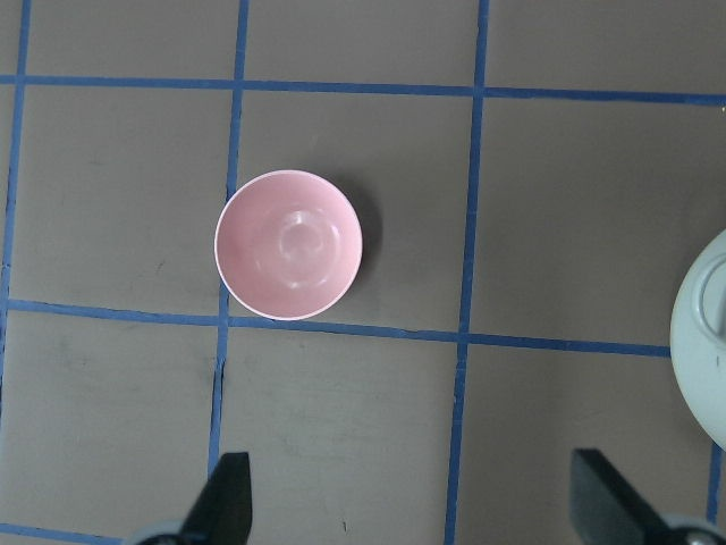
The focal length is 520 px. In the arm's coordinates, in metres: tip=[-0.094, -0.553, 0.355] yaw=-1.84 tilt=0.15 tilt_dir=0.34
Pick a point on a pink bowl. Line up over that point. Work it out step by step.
Pink bowl: at (288, 239)
Spot straight below the gripper: (411, 338)
Gap right in the picture ≈ -0.120 m
Gap up in the picture ≈ 0.100 m
Picture right, in the arm's axes = (cos(yaw), sin(yaw)) = (cos(-1.84), sin(-1.84)) = (-0.266, -0.964)
Picture up, in the arm's axes = (-sin(yaw), cos(yaw)) = (0.964, -0.266)
Move = gap right · picture right + gap up · picture up = -0.120 · (-0.266, -0.964) + 0.100 · (0.964, -0.266) = (0.128, 0.089) m
New position = tip + move = (-0.094, -0.553) + (0.128, 0.089) = (0.034, -0.464) m
Distance to move = √(0.128² + 0.089²) = 0.156 m
Lined up to begin with (within 0.02 m)? 0.156 ≥ 0.02, so no
